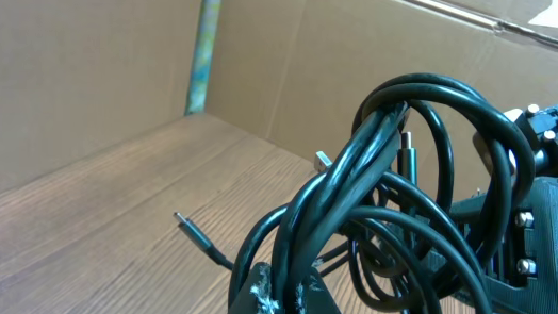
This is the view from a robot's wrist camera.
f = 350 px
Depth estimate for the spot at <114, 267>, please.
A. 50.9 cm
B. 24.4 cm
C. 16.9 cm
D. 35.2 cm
A
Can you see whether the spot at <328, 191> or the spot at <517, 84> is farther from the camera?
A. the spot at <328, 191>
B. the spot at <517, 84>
B
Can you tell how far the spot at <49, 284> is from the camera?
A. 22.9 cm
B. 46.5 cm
B
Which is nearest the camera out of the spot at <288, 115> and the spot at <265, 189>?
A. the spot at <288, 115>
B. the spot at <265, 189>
B
